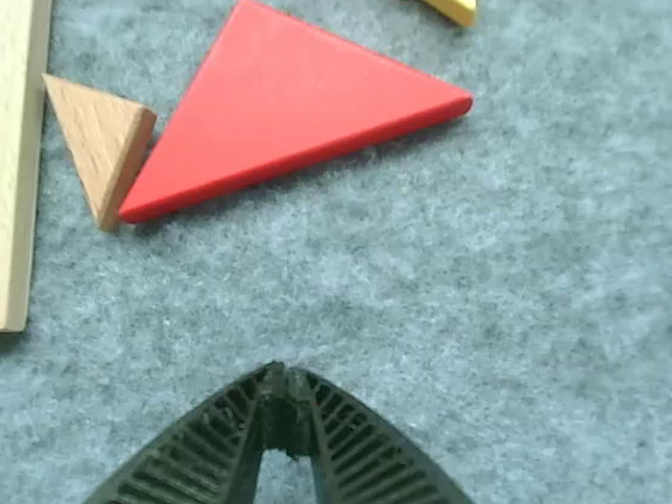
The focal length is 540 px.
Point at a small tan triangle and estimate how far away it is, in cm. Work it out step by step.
Position in the image: (107, 127)
Endpoints: (72, 154), (153, 125)
Size in the image = sqrt((153 - 72)^2 + (154 - 125)^2) = 86 px
True size ≈ 2.3 cm
Distance = focal length * true size / size in the image = 540 * 2.3 / 86 = 14.4 cm
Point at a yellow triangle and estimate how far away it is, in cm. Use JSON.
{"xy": [459, 10], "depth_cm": 14.1}
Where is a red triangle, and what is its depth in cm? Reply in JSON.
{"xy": [285, 97], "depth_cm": 13.8}
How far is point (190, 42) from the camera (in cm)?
15.5
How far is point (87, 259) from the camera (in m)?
0.148
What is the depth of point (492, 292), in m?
0.134
